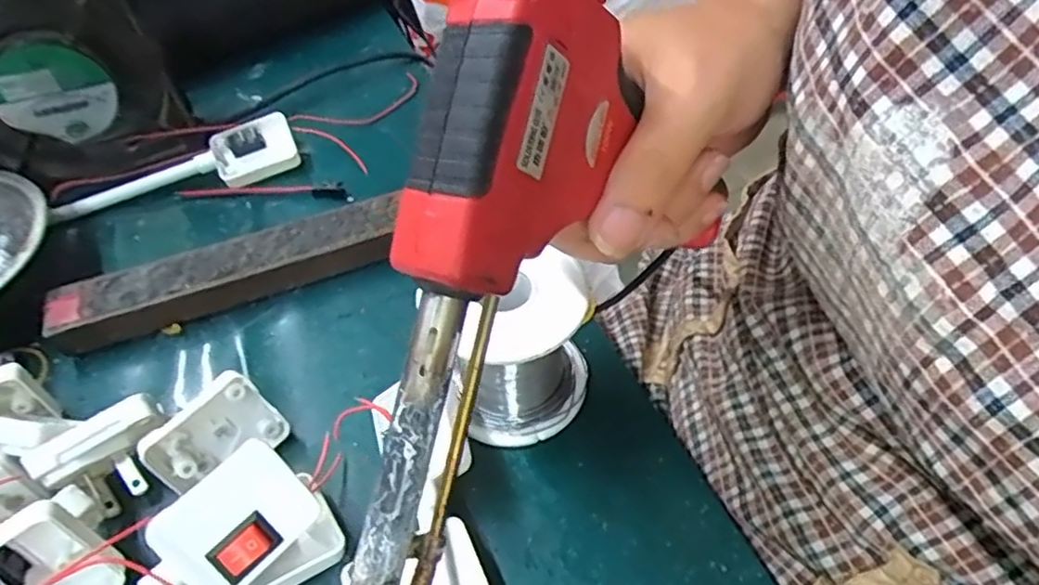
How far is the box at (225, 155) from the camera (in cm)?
39.5
